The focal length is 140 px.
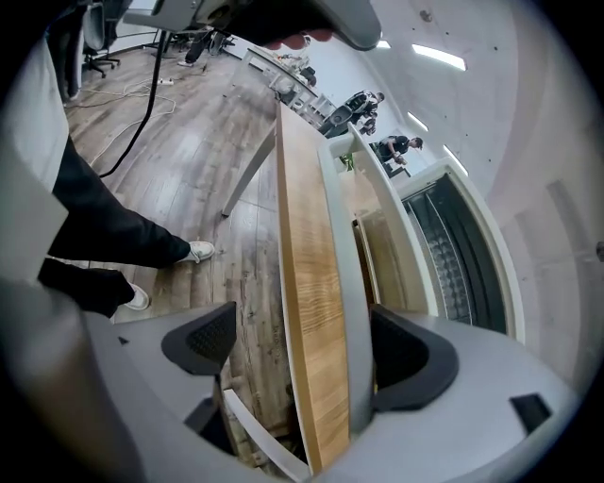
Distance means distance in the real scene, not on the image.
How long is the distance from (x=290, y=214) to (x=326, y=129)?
3.393 meters

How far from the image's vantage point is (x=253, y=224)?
102.8cm

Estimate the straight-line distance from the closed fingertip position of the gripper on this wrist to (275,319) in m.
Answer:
0.924

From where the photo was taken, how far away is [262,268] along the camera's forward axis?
0.954m

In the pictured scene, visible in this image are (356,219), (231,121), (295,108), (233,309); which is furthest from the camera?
(295,108)

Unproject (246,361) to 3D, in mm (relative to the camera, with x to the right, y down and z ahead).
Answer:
(-328, 717, 640)

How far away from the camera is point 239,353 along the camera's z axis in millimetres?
640

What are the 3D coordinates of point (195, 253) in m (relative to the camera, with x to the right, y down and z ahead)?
(-0.556, 0.079, 0.634)

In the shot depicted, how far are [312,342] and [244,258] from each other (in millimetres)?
839

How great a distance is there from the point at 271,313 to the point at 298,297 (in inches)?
33.40

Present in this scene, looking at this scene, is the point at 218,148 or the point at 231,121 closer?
the point at 218,148

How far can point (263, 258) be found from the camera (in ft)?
3.231

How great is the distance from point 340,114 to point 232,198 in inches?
112.13

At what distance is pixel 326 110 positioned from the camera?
4.030 meters

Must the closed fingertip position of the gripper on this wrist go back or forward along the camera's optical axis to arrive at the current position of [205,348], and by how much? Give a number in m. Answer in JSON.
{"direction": "back", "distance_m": 0.060}

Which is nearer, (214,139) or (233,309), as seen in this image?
(233,309)

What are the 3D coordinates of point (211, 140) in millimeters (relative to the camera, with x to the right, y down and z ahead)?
(-828, -885, 1010)

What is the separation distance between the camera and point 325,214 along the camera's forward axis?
284 mm

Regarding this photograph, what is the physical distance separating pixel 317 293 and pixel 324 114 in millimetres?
6077

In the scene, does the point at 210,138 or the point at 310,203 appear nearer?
the point at 310,203

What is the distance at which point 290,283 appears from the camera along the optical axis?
178 mm

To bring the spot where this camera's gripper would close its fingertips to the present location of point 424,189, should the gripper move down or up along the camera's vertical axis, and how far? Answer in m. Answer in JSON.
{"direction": "up", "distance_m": 0.151}

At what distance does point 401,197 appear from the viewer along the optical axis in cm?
26.3

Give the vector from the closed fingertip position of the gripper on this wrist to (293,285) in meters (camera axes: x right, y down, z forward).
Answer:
(-0.006, 0.007, 0.068)

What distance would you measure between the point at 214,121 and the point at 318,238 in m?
1.770

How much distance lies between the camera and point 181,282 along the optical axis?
59.6 cm

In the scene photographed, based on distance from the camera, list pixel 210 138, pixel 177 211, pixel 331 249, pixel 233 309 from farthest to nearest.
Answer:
pixel 210 138, pixel 177 211, pixel 331 249, pixel 233 309
